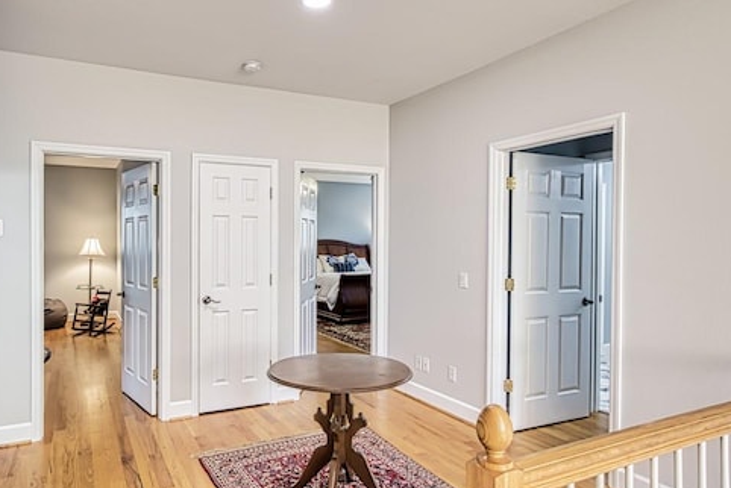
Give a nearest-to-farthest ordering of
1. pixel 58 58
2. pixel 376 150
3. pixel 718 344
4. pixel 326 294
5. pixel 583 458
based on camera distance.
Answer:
pixel 583 458, pixel 718 344, pixel 58 58, pixel 376 150, pixel 326 294

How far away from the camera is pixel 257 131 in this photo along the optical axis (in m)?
4.06

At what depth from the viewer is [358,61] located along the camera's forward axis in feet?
11.7

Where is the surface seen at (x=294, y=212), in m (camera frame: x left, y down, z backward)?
(0.61, -0.26, -4.23)

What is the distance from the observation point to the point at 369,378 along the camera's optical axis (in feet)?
8.14

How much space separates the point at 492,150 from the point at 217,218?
2.11 m

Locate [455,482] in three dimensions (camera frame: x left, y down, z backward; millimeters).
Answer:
(-500, 1345, -2833)

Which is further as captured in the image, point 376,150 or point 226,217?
point 376,150

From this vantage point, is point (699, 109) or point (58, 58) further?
point (58, 58)

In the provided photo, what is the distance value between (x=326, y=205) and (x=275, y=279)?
5996 mm

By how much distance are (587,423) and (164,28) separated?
4013 mm

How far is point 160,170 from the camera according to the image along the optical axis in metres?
3.68

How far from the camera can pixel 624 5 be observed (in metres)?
2.86

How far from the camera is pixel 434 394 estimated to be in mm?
4121

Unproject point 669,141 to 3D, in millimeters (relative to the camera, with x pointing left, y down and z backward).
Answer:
(-1502, -505, -2681)

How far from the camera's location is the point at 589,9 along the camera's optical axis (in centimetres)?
290

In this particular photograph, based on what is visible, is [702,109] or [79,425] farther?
[79,425]

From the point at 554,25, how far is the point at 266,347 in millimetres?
3028

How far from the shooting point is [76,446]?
3072 mm

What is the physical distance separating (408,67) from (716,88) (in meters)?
1.85

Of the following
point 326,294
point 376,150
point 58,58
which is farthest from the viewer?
point 326,294

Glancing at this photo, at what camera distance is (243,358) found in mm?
3968

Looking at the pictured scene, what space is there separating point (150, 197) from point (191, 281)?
725mm
